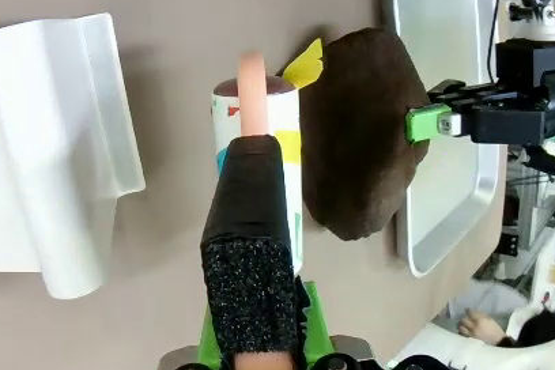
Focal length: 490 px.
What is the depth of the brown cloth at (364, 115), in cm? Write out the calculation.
True span: about 16.0 cm
Endpoints: (364, 29), (364, 237)
Apparent span = 237 - 29 = 208 px
Depth = focal length * true span / apparent span = 490 * 16.0 / 208 = 37.7 cm
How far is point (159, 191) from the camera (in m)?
0.319
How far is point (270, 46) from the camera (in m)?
0.364
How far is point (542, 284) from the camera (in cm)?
185.1
